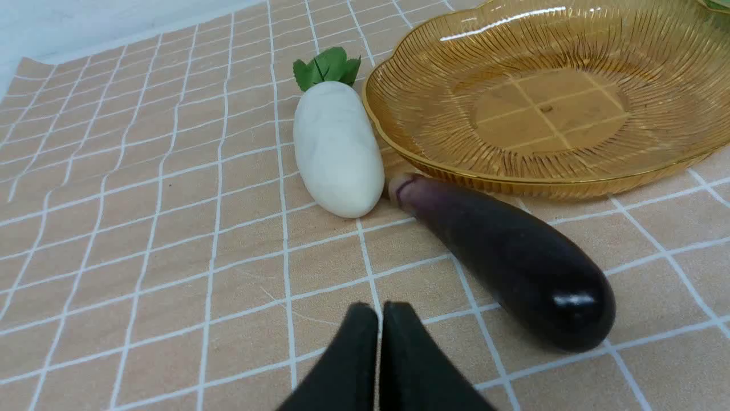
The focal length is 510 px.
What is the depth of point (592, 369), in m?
0.22
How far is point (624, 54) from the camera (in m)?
0.38
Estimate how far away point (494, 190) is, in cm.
29.3
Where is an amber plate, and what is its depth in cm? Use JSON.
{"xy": [554, 99], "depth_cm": 37.1}
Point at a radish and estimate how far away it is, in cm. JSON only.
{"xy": [335, 144], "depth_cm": 30.0}
